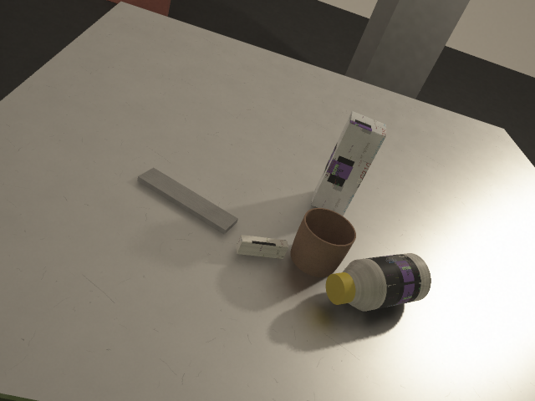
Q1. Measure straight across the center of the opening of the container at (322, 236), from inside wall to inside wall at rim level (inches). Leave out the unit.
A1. 2.2

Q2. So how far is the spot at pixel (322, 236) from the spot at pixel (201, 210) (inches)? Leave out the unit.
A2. 5.5

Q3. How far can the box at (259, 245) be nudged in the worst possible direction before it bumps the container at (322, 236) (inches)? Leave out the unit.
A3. 0.3

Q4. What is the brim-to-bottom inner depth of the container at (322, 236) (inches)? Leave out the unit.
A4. 1.8

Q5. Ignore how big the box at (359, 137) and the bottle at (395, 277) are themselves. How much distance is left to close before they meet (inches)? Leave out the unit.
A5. 3.9

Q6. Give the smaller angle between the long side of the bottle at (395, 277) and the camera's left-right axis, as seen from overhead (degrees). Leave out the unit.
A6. 25

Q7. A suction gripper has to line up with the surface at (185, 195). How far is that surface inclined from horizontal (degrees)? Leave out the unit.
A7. 0

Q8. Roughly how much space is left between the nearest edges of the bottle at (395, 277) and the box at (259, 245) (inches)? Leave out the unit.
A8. 2.1

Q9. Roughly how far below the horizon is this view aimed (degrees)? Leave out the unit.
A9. 35

